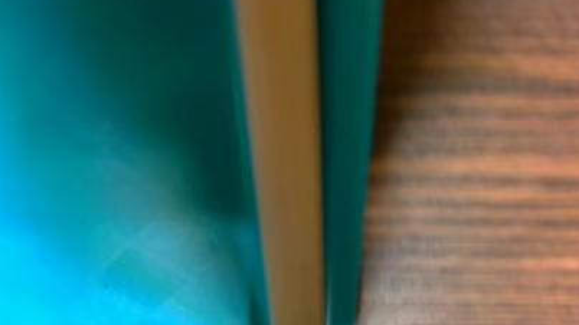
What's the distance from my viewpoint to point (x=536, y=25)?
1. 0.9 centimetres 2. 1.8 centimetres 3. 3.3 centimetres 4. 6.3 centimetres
4. 6.3 centimetres
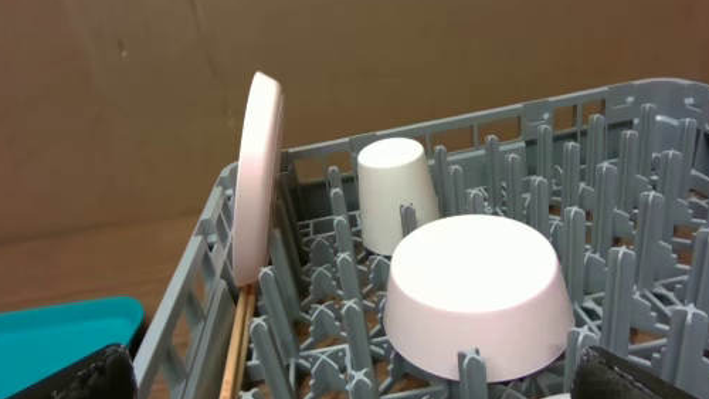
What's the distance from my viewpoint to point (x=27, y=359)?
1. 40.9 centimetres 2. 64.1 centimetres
1. 40.9 centimetres
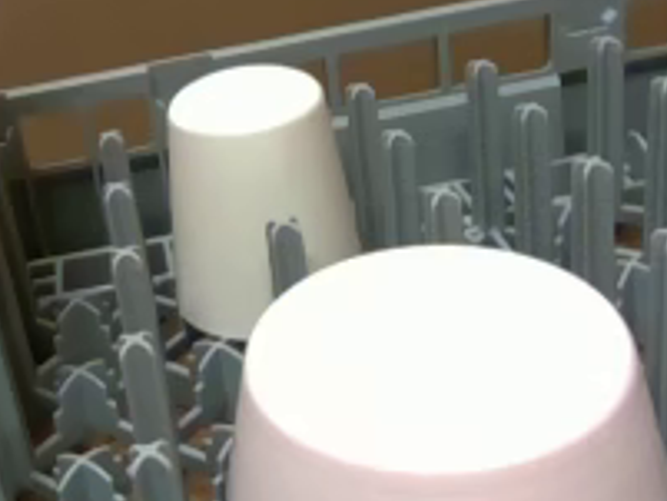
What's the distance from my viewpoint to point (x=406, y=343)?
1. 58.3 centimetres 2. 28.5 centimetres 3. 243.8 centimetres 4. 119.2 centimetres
2. 28.5 centimetres
